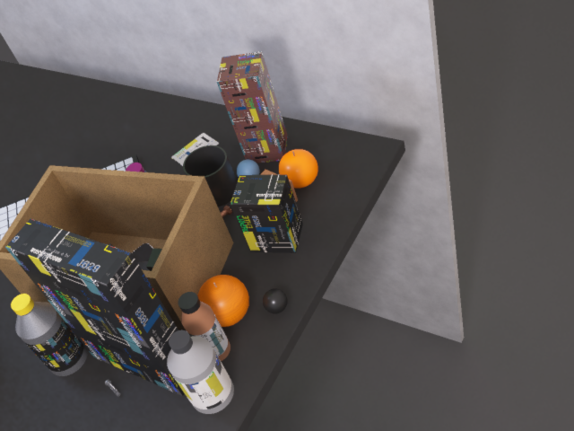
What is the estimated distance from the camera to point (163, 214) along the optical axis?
4.244 feet

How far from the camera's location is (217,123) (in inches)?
60.77

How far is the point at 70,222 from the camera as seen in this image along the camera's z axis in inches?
53.15

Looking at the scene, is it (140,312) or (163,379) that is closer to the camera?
(140,312)

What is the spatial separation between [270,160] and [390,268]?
71.2cm

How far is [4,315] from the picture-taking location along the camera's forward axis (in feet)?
4.360

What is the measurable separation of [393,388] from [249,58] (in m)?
1.144

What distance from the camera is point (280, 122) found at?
141.6cm

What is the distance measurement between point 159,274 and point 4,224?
52.5 centimetres

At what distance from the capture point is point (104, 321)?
1.047 m

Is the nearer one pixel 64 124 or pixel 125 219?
pixel 125 219

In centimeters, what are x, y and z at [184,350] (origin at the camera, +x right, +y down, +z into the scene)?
(-13.9, 18.2, 101.5)

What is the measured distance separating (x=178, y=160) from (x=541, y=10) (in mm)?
2099

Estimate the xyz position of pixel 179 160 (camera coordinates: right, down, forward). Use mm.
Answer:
(-213, -110, 1494)

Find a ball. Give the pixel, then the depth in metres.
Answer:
(247, 168), 1.378 metres

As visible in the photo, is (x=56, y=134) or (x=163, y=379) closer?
(x=163, y=379)

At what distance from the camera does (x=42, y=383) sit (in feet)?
3.981

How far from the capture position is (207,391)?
106.4cm
